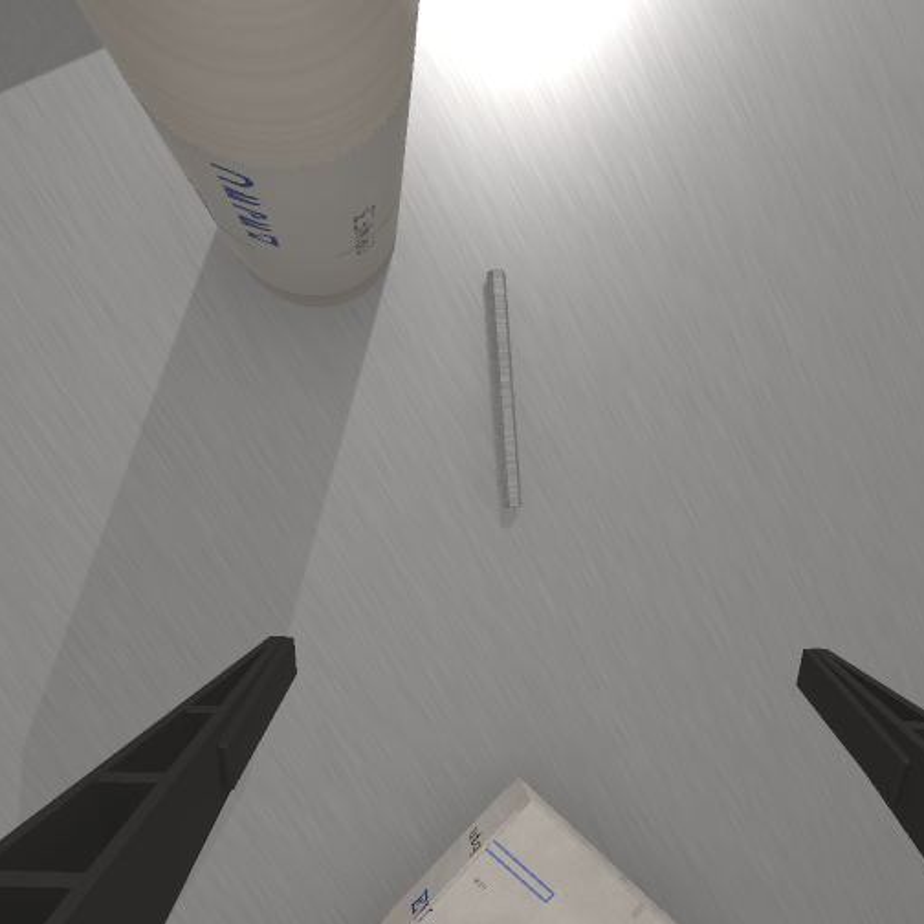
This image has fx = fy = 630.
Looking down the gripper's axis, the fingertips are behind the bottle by 0.02 m.
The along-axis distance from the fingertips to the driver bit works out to 0.13 m.
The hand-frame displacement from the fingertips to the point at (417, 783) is 0.04 m left, 0.11 m down and 0.09 m forward.
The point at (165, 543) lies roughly 0.15 m from the fingertips.
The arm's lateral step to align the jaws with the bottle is 0.04 m left.
